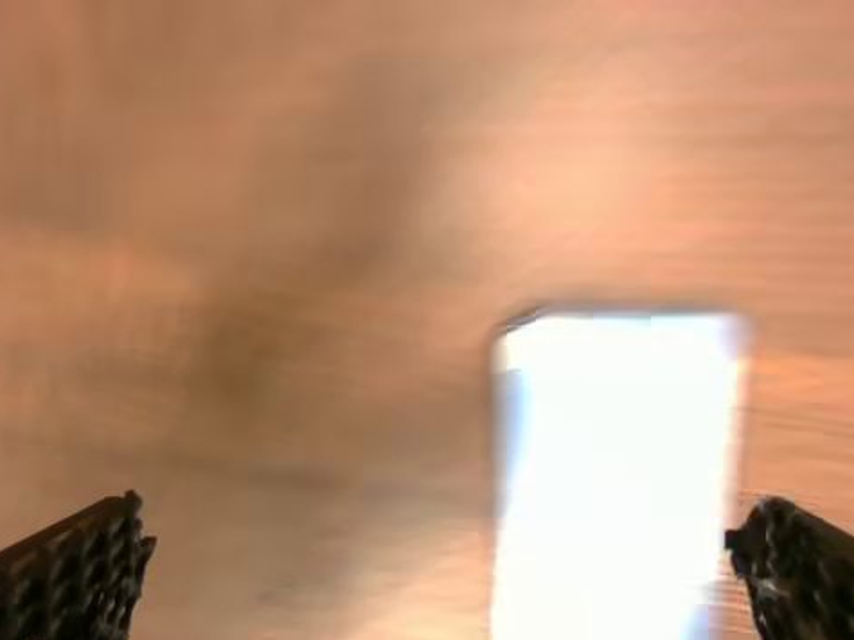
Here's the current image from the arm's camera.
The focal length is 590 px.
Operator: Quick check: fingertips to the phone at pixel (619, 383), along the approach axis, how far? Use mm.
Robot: Around 104 mm.
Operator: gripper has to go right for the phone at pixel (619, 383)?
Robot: Yes.
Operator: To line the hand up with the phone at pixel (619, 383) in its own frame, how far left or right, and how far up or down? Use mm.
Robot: Right: 69 mm, then down: 36 mm.
